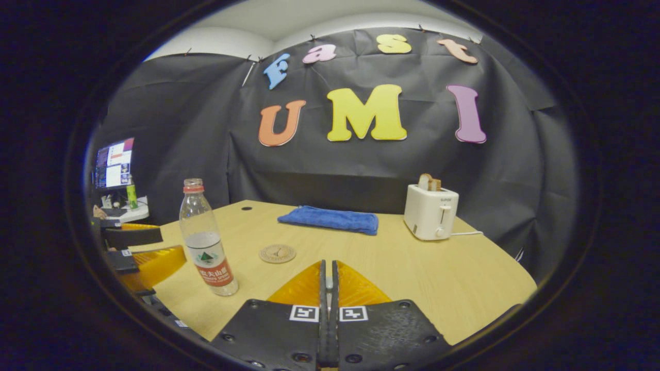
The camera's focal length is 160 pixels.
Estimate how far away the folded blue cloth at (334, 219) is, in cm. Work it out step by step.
Physical size ≈ 32.8 cm
Edges: (285, 214), (378, 225)
Apparent size = √((378 - 285)² + (225 - 214)²) = 94 px
Distance from the camera = focal length · physical size / apparent size = 160 · 32.8 / 94 = 55.8 cm
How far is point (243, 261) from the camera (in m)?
0.296
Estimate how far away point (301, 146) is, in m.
0.748
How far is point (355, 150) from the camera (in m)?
0.666
